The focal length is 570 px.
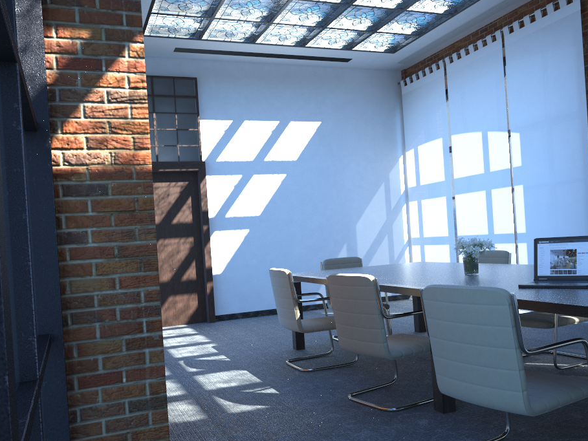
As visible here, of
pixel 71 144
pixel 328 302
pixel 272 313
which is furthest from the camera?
pixel 272 313

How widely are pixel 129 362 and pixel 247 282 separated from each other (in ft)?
21.3

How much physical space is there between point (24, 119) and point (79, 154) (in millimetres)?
349

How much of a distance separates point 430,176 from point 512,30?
2561mm

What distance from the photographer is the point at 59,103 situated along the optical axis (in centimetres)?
238

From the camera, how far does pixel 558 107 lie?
269 inches

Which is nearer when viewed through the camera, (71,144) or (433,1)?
(71,144)

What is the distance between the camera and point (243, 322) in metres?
8.43

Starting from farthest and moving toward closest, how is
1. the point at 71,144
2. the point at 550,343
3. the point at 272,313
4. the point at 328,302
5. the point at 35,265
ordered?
the point at 272,313 > the point at 328,302 > the point at 550,343 > the point at 71,144 > the point at 35,265

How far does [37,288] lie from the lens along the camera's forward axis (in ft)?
7.35

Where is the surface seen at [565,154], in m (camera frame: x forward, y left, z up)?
(6.75, -3.21, 0.77)

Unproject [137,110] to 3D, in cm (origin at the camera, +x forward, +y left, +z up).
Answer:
(249, 67, 47)

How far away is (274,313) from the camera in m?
9.04

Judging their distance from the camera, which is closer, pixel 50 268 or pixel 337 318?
pixel 50 268

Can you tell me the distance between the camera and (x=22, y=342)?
142 centimetres

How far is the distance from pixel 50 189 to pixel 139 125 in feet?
1.52

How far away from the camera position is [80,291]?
237 cm

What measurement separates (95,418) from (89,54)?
152 centimetres

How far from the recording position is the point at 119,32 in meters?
2.49

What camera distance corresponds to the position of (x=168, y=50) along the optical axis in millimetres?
8324

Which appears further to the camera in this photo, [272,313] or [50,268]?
[272,313]

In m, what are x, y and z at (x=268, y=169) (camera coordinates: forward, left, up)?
(9.14, 0.40, 0.80)

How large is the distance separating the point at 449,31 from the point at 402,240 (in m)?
3.51
